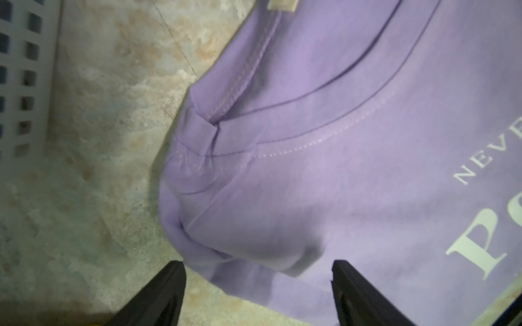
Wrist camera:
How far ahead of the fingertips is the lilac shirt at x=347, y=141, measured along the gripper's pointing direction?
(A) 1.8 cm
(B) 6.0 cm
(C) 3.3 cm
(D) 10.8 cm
C
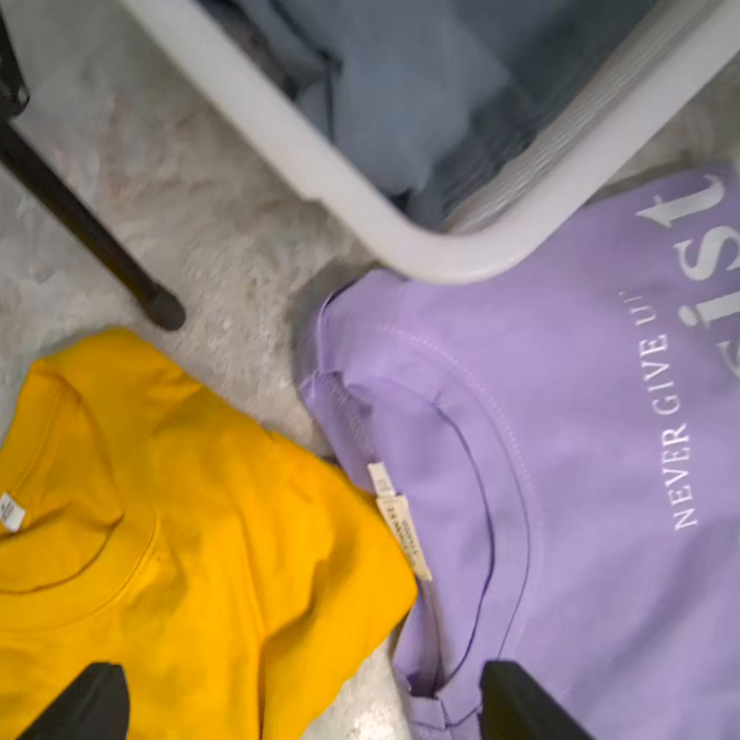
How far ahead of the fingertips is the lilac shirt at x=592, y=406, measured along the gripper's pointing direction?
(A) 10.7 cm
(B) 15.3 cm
B
